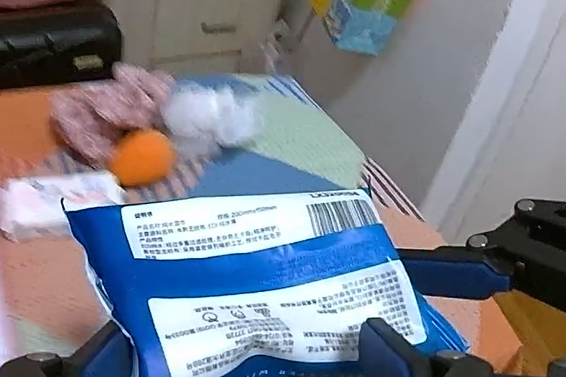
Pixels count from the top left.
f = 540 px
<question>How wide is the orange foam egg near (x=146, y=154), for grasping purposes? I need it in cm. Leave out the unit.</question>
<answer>5.1</answer>
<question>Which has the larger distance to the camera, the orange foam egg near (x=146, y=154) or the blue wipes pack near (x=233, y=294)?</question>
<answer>orange foam egg</answer>
